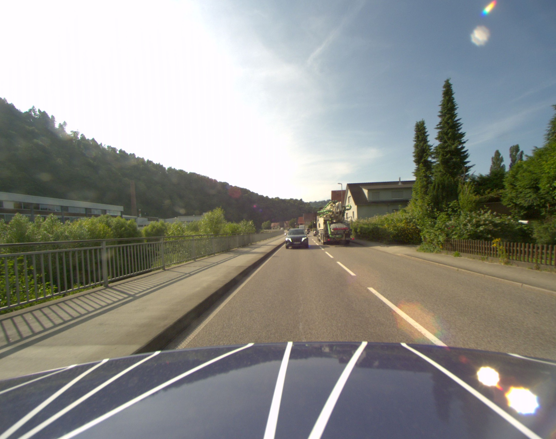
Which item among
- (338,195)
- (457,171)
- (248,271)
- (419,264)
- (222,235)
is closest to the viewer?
(248,271)

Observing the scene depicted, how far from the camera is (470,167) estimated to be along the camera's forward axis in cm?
2296

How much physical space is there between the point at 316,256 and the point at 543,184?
10.6 meters

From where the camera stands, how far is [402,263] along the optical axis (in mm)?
9487

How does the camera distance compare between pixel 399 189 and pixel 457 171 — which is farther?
pixel 399 189

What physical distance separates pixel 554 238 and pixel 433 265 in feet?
24.0

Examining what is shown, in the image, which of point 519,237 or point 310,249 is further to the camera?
point 310,249

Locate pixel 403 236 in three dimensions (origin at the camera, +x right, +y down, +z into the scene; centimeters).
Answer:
(941, 131, 1592)

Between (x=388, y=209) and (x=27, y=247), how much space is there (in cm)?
4693

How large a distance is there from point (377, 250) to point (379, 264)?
5.83 metres

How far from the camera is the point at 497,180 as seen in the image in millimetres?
22336

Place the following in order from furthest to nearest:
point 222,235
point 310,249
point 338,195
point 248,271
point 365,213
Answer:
point 338,195
point 365,213
point 310,249
point 222,235
point 248,271

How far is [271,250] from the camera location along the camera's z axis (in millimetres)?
15968

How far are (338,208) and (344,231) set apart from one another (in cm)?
180

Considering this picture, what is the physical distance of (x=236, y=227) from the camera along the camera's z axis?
19.6 metres

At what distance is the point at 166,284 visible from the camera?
6.43 metres

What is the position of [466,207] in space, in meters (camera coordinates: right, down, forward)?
(15.29, -0.96, 16.98)

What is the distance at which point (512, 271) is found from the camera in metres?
6.28

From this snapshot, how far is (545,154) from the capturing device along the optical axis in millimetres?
9742

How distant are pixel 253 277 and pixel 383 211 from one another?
32902 mm

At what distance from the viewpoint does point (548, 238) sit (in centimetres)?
993

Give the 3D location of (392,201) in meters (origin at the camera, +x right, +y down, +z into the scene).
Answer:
(18.86, -2.95, 35.09)

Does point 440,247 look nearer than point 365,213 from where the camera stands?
Yes
